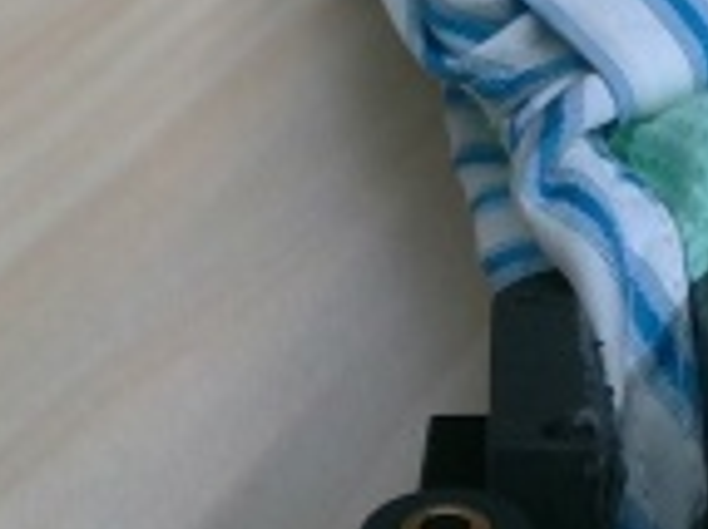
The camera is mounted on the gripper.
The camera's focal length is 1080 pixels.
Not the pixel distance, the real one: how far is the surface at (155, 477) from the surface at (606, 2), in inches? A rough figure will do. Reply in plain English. Just about 3 inches.
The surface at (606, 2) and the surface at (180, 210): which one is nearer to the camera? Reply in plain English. The surface at (606, 2) is nearer.
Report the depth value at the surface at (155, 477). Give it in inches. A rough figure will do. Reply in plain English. Maybe 6 inches.
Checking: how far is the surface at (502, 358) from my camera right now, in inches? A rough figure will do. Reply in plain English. The camera is 4 inches from the surface at (502, 358).
